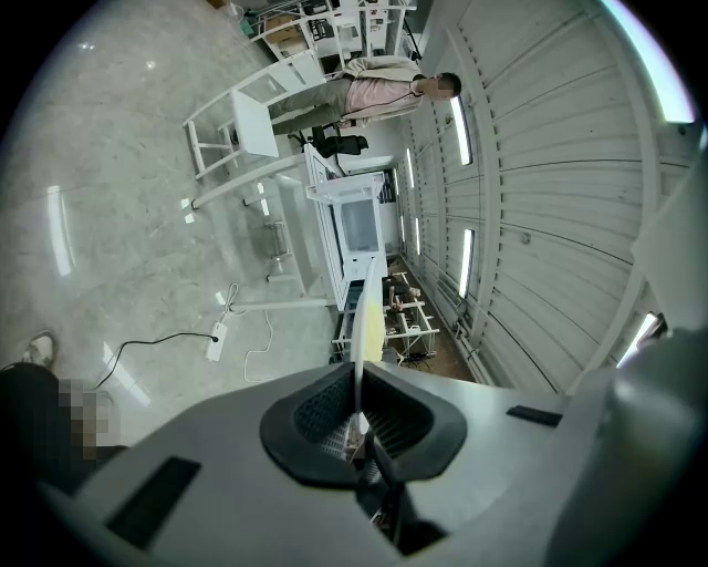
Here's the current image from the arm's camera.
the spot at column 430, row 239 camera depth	434 cm
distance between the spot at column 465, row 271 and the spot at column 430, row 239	208 cm
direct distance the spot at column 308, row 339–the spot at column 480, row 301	284 cm
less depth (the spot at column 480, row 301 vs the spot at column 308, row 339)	The spot at column 308, row 339
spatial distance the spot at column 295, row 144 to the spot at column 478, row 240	340 cm
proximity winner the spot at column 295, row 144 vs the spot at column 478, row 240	The spot at column 295, row 144
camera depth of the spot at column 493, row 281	226 cm
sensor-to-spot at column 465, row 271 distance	253 cm
